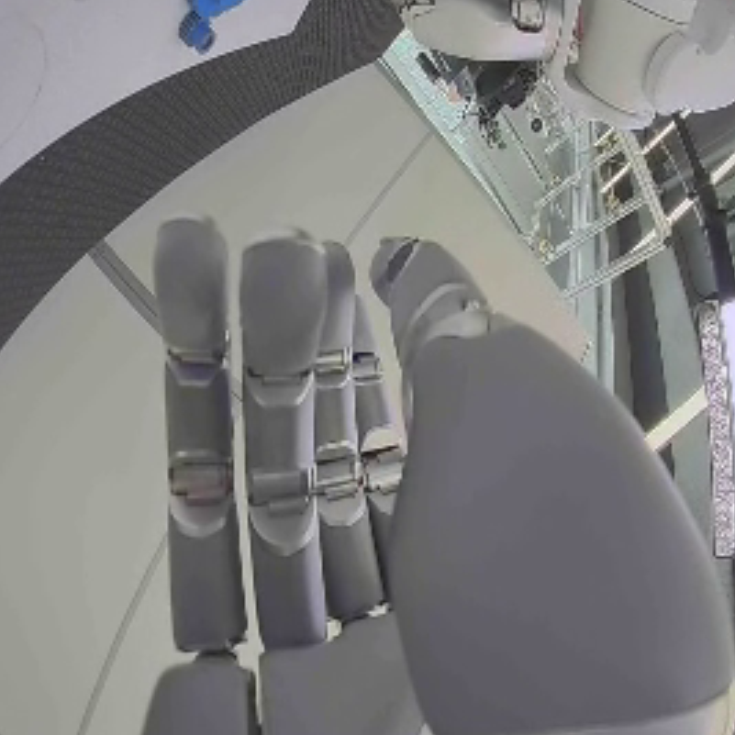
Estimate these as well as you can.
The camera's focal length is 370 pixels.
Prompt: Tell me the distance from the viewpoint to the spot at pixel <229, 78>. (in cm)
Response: 34cm

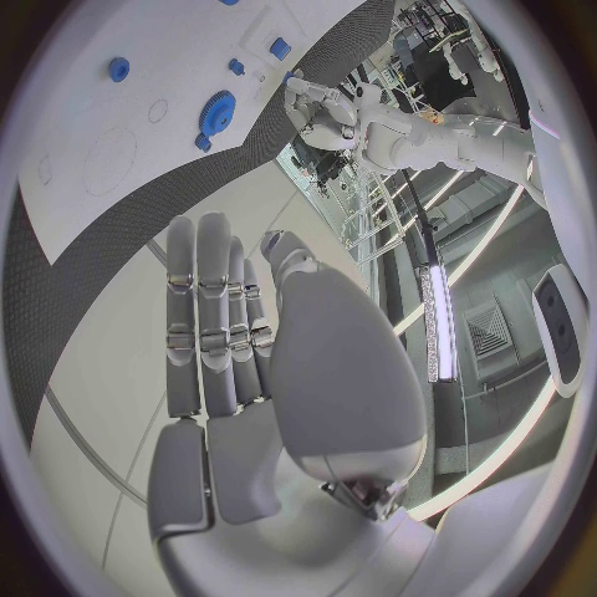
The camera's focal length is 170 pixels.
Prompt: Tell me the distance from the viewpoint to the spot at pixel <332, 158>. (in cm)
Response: 186cm

